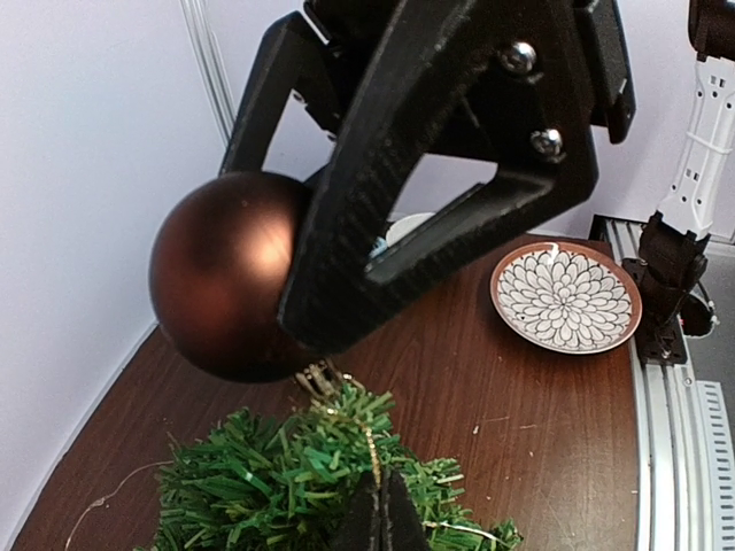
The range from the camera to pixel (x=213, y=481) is 11 centimeters.
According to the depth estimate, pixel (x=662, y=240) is 36 centimeters from the camera.
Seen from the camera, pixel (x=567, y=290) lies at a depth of 49 centimeters.
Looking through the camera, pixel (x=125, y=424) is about 43 centimeters away.
